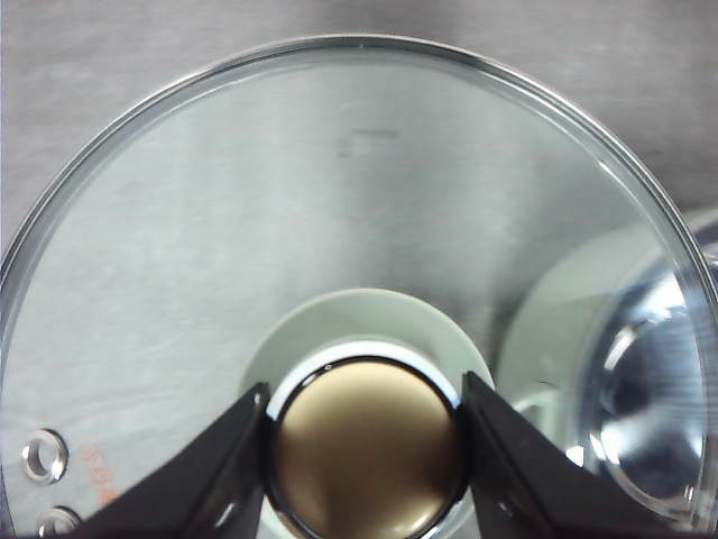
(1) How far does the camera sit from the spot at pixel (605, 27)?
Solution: Approx. 15 inches
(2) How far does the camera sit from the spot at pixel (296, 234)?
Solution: Approx. 15 inches
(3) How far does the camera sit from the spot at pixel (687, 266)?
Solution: Approx. 7 inches
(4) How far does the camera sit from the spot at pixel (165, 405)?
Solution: Approx. 15 inches
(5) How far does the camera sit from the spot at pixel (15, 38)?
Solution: Approx. 16 inches
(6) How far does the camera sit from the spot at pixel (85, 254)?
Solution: Approx. 15 inches
